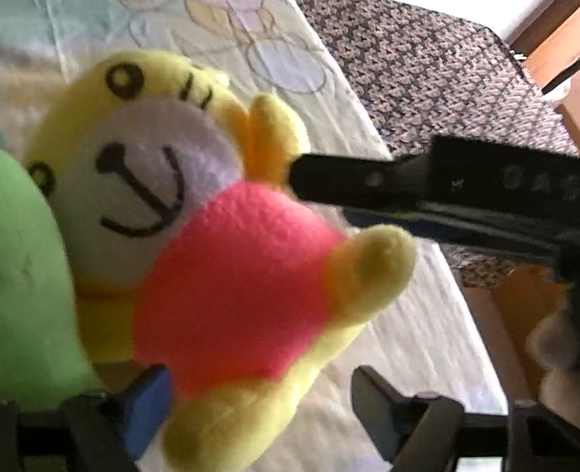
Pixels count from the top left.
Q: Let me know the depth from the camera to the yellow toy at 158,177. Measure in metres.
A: Roughly 0.149 m.
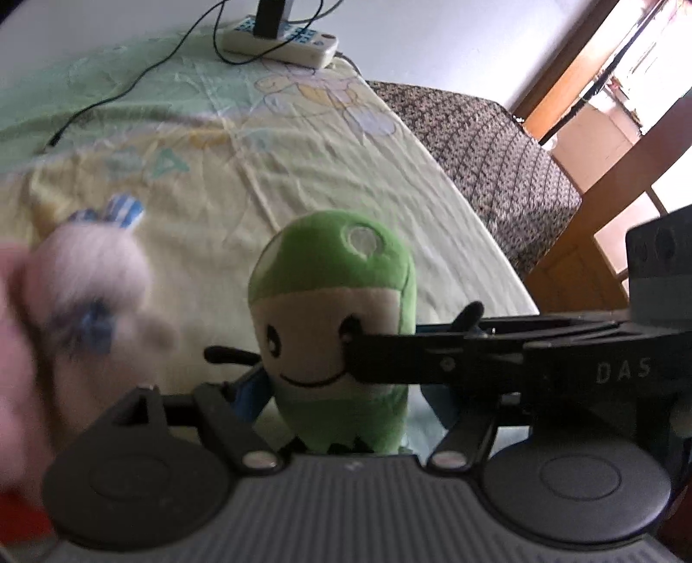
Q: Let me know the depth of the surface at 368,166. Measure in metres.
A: Roughly 0.301 m.
